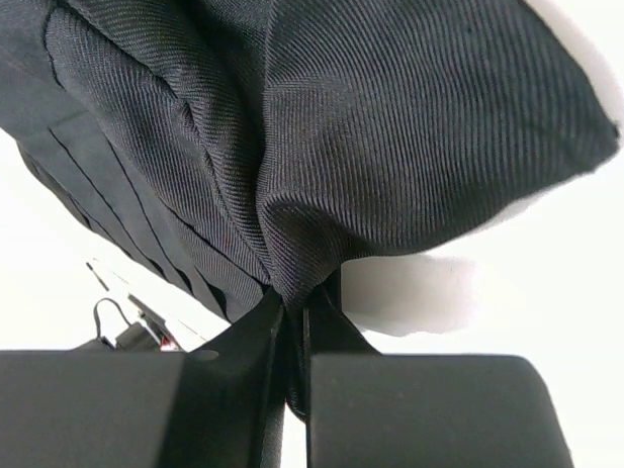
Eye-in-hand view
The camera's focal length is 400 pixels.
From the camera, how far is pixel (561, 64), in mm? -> 64 mm
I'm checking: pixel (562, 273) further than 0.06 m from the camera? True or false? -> True
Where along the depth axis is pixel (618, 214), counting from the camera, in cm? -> 7.3 cm
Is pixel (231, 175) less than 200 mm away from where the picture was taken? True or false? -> True
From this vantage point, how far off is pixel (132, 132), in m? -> 0.143 m
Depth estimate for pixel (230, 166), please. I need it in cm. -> 12.0 cm
